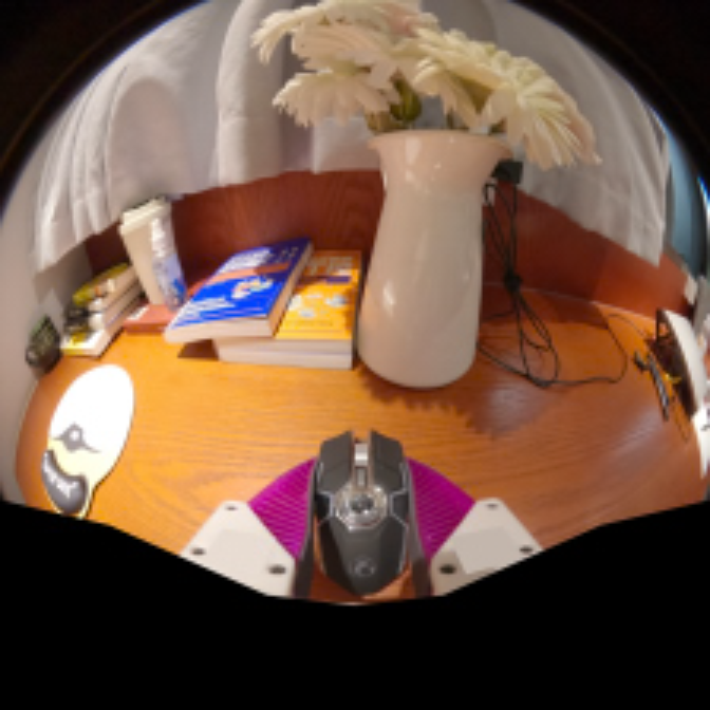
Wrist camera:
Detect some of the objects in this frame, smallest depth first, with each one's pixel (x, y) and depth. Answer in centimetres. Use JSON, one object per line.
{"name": "white ceramic vase", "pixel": [423, 283], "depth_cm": 20.6}
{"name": "yellow book", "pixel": [318, 321], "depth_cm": 28.0}
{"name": "blue book", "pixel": [248, 296], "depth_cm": 28.3}

